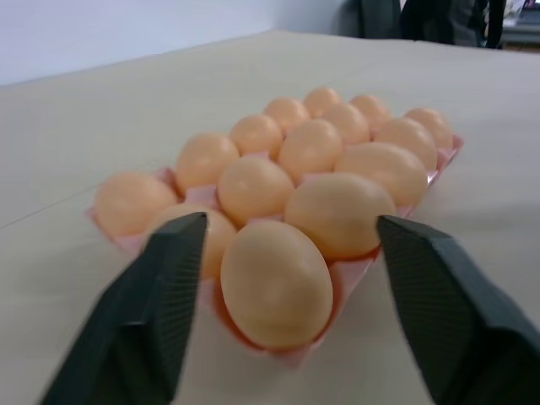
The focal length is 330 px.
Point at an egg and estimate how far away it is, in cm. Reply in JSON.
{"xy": [276, 283], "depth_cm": 10.5}
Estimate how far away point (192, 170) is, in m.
0.181
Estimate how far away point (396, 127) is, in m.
0.206
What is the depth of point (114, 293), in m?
0.069
